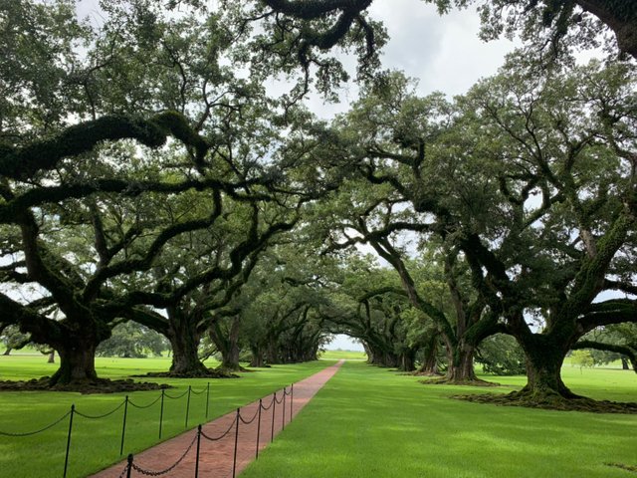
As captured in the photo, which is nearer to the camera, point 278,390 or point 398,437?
point 398,437

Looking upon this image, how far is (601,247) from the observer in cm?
1636

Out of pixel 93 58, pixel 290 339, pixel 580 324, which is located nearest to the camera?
pixel 93 58

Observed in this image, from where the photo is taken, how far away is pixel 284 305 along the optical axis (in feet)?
169

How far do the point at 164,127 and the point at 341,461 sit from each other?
9.96 m

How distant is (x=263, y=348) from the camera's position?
175 feet

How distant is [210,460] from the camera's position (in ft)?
24.8

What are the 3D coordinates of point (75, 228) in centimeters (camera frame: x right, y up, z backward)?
(-1405, 60, -2616)

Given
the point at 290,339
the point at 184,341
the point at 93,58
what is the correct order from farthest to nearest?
the point at 290,339, the point at 184,341, the point at 93,58

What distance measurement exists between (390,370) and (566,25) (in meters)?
45.3

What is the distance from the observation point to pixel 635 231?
17.4 m

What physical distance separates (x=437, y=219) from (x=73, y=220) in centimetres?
1503

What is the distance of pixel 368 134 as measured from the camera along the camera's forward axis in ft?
62.7

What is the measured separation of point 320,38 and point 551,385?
15.9 m

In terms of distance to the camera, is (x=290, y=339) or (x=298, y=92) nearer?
(x=298, y=92)

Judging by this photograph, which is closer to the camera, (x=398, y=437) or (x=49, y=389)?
(x=398, y=437)

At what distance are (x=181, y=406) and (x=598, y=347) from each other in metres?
21.2

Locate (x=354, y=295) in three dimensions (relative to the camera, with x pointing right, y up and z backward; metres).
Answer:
(3.53, -5.46, -44.00)

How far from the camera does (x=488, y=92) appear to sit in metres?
17.5

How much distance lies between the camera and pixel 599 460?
8.50 meters

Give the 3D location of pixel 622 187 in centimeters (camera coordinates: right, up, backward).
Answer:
(978, 165, -1458)

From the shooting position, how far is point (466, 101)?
58.8ft

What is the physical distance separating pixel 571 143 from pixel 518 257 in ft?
16.2
